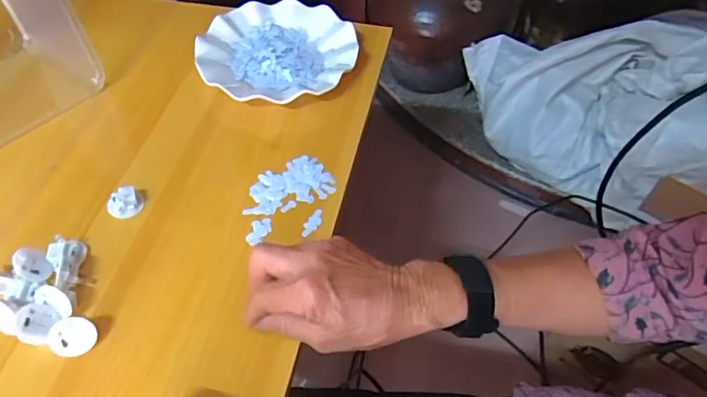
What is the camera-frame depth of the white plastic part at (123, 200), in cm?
49.0
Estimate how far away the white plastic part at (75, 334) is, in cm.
41.1
